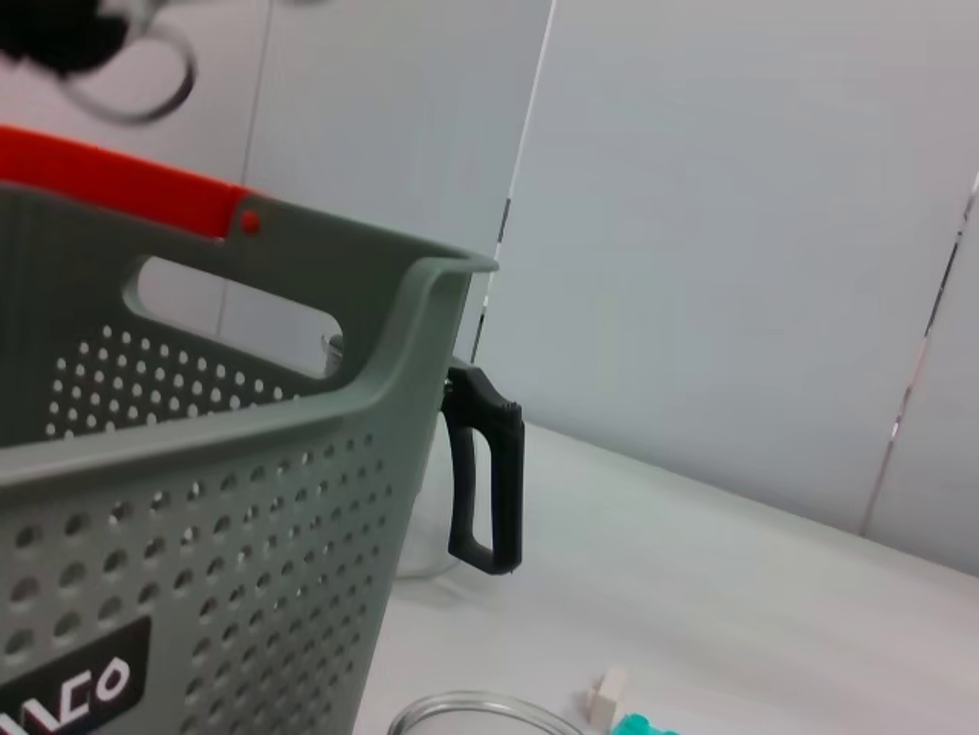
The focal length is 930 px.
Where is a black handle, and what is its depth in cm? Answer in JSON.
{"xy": [474, 405], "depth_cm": 48.1}
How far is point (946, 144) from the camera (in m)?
0.73
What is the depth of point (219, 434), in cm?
18.8
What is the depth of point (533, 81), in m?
0.82
